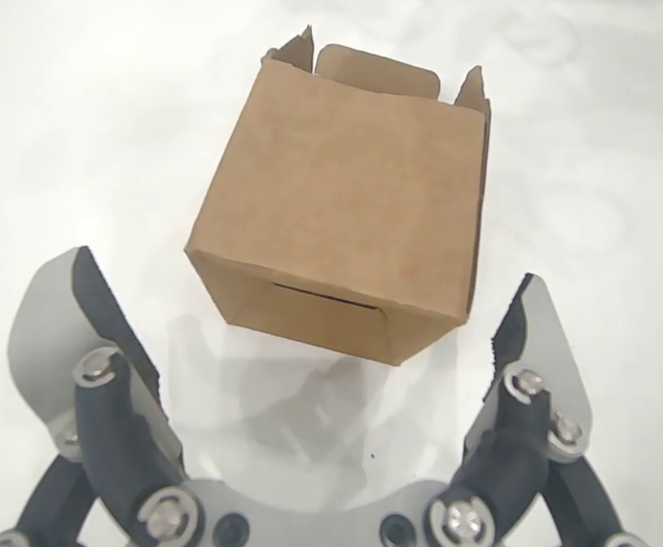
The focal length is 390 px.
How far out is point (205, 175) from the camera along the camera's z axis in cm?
20.7

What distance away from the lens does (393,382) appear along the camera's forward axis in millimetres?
177

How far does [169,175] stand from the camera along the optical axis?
20.4 cm

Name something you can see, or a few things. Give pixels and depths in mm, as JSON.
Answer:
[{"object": "carton", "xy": [344, 221], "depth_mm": 111}]

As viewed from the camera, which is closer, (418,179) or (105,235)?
(418,179)

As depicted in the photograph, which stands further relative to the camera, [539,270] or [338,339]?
[539,270]

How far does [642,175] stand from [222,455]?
28.8 cm

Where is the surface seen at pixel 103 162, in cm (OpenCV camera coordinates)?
(-12.4, -6.0, 20.4)

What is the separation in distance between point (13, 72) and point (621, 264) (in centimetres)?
37.6

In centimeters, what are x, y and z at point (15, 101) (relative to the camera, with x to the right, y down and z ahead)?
(-18.7, -10.1, 21.2)

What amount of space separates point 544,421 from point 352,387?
4.04 inches

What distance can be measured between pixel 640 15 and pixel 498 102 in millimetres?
197

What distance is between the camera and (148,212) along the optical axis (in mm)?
195

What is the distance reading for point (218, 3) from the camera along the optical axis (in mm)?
261

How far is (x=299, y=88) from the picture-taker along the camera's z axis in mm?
130

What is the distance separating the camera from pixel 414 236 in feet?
0.36

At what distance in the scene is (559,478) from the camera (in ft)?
0.26

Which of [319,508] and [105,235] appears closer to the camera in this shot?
[319,508]
